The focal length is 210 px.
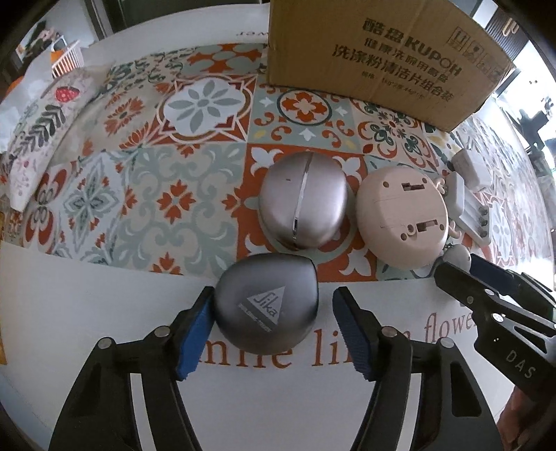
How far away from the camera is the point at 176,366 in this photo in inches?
2.38

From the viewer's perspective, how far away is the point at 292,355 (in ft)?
0.382

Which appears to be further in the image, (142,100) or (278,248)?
(142,100)

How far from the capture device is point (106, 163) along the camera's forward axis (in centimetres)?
13.8

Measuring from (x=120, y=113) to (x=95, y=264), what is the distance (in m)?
0.157

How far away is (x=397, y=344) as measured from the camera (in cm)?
6.3

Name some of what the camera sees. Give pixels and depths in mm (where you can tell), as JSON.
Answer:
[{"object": "floral tissue pouch", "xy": [35, 139]}, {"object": "patterned runner", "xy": [195, 173], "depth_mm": 141}, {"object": "dark grey rounded case", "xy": [266, 307], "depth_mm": 96}, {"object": "silver rounded case", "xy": [302, 200], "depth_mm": 111}]

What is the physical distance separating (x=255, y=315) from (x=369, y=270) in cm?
8.3

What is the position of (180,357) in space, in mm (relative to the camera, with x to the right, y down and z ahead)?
(-35, 45, 64)

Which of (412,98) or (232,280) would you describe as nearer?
(232,280)

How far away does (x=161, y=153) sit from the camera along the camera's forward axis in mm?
143

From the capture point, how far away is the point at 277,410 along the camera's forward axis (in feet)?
0.348

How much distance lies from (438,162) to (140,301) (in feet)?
0.952

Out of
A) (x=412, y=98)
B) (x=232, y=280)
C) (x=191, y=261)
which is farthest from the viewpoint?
(x=412, y=98)

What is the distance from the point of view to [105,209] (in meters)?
0.129

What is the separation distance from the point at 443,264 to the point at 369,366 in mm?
98

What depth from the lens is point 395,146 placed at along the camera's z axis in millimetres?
162

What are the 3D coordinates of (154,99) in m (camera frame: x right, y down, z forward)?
(-0.123, -0.139, 0.159)
